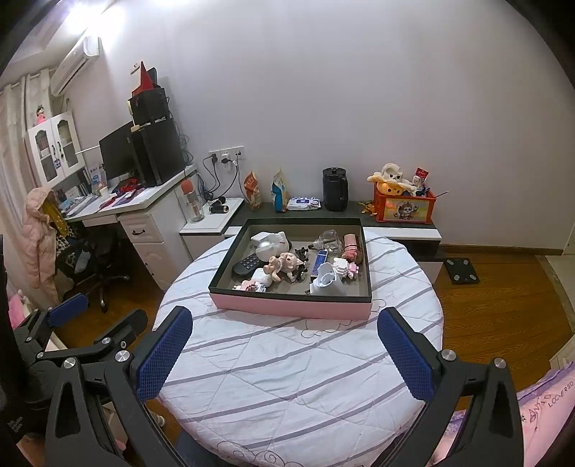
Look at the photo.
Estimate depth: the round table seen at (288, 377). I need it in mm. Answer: 283
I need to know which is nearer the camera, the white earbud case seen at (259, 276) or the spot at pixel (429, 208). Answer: white earbud case seen at (259, 276)
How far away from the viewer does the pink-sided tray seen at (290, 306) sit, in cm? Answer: 35.1
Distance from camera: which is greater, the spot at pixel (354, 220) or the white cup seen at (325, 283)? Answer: spot at pixel (354, 220)
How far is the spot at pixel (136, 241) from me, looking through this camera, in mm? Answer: 1130
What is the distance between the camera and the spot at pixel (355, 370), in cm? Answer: 27.5
